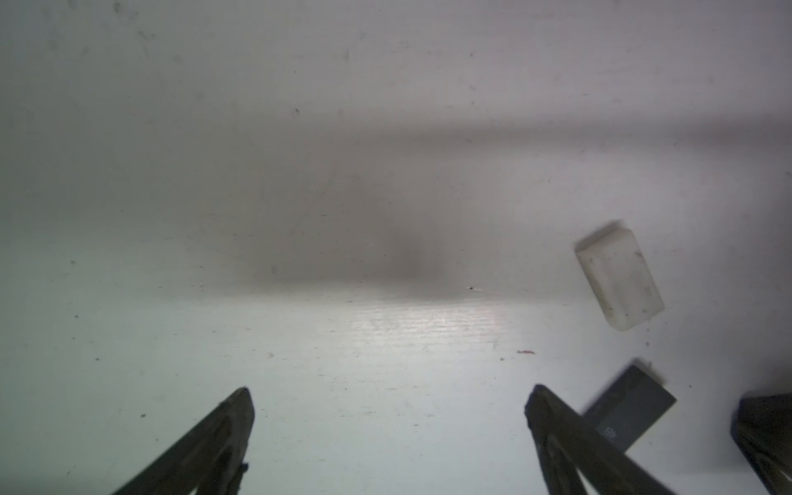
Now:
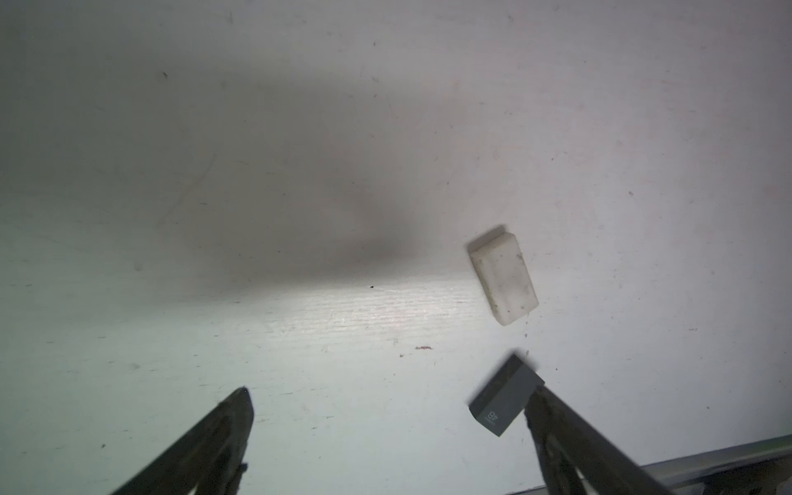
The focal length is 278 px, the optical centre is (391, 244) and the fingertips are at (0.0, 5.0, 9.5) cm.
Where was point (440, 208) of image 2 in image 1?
[542, 205]
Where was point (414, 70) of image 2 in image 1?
[512, 72]
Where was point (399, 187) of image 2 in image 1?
[498, 188]
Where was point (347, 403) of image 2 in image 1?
[447, 404]
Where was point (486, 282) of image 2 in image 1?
[598, 283]
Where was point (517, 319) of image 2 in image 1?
[637, 325]
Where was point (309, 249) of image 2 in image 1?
[411, 252]
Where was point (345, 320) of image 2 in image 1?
[445, 321]
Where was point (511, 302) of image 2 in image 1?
[629, 304]
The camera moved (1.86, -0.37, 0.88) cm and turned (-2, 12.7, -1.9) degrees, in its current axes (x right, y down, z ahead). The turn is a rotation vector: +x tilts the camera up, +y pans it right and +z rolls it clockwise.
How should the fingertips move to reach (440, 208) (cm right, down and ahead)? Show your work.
Same point in image 1: (542, 205)
Lens distortion: small
Without the rotation = (542, 205) rotated by (2, -12.7, 1.9) degrees = (471, 203)
Disparity in x = 471 - 440 = 31 px
Pixels from centre = 471 - 391 = 80 px
Depth = (focal length × move right - pixels from centre × move ahead) / disparity = (278 × 1.86 - 80 × 0.88) / 31 = (517.08 - 70.4) / 31 = 446.68 / 31 = 14.4 cm
Right of the camera ≈ 2.5 cm
Down from the camera ≈ -1.7 cm
Offset = (right, down, depth) - fingertips = (2.5, -1.7, 14.4) - (0.0, 5.0, 9.5) = (2.5, -6.7, 4.9) cm
Between the fingers? no
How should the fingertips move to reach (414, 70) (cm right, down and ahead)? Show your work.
Same point in image 1: (512, 72)
Lens distortion: small
Without the rotation = (512, 72) rotated by (2, -12.7, 1.9) degrees = (451, 74)
Disparity in x = 451 - 414 = 37 px
Pixels from centre = 451 - 391 = 60 px
Depth = (focal length × move right - pixels from centre × move ahead) / disparity = (278 × 1.86 - 60 × 0.88) / 37 = (517.08 - 52.8) / 37 = 464.28 / 37 = 12.5 cm
Right of the camera ≈ 1.0 cm
Down from the camera ≈ -7.3 cm
Offset = (right, down, depth) - fingertips = (1.0, -7.3, 12.5) - (0.0, 5.0, 9.5) = (1.0, -12.3, 3.0) cm
Between the fingers? no
